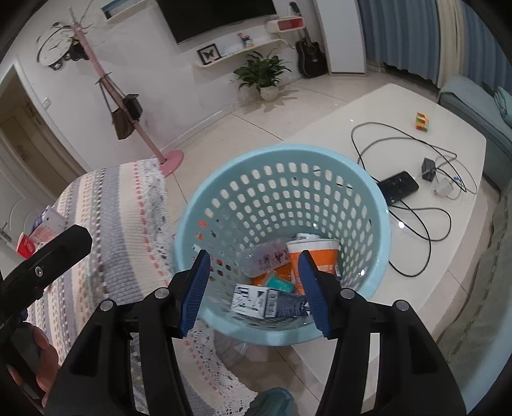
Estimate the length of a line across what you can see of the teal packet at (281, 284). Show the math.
Real size ~ 5.4 cm
Edges: (267, 280), (295, 288)
Apparent size = sqrt((295 - 267)**2 + (288 - 280)**2) = 29 px
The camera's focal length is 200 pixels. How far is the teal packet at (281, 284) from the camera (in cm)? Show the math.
Distance from the camera = focal length * real size / apparent size = 200 * 5.4 / 29 = 37.2 cm
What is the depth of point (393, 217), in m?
0.427
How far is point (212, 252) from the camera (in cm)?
29.9
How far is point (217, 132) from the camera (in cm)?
170.5
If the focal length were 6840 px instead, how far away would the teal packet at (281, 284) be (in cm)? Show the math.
Distance from the camera = focal length * real size / apparent size = 6840 * 5.4 / 29 = 1273.7 cm
